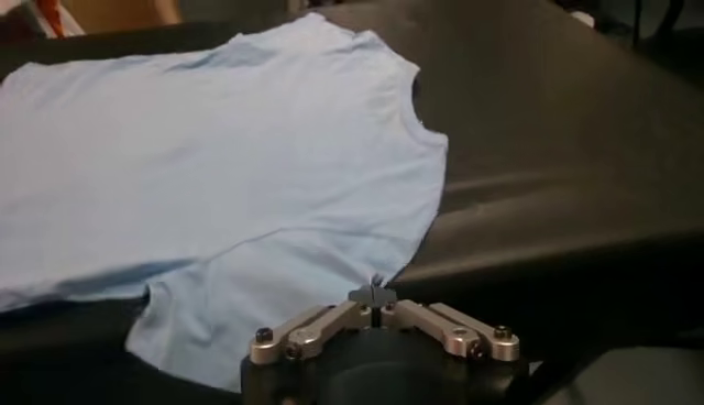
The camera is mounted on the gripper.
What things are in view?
A T-shirt, a dark covered surface, a gripper

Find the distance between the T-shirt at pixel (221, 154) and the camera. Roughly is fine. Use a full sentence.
The T-shirt at pixel (221, 154) lies at roughly 379 millimetres from the camera.

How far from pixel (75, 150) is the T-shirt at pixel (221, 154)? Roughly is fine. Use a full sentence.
The 3D distance between the T-shirt at pixel (221, 154) and pixel (75, 150) comes to 176 millimetres.

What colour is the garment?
Light blue

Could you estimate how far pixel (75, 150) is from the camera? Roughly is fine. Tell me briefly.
The photo places pixel (75, 150) at a depth of 402 millimetres.

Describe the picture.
A gripper holds the edge of a light blue T-shirt spread out on a dark, smooth surface.

